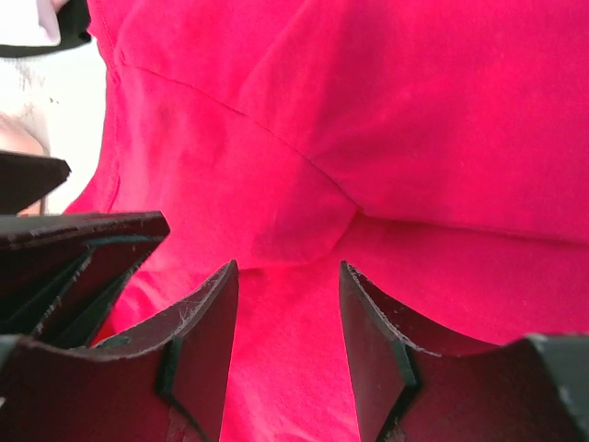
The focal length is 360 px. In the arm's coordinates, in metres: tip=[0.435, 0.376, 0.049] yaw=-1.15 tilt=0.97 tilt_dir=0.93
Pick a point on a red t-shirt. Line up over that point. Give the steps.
Red t-shirt: pixel (403, 140)
Spot straight below the gripper: (314, 264)
Offset right in the image ≈ 0.041 m
Offset up in the image ≈ 0.052 m
Image right, in the arm's axes = (cos(yaw), sin(yaw)) = (cos(-1.15), sin(-1.15)) = (0.408, -0.913)
Image up, in the arm's axes = (-sin(yaw), cos(yaw)) = (0.913, 0.408)
Move = offset right × image right + offset up × image up = 0.041 × (0.408, -0.913) + 0.052 × (0.913, 0.408) = (0.064, -0.016) m
Goal = tip + move = (0.435, 0.376) + (0.064, -0.016) = (0.499, 0.360) m
Length of the move = √(0.064² + (-0.016)²) = 0.066 m
Lined up to begin with (within 0.02 m)? 0.066 ≥ 0.02, so no
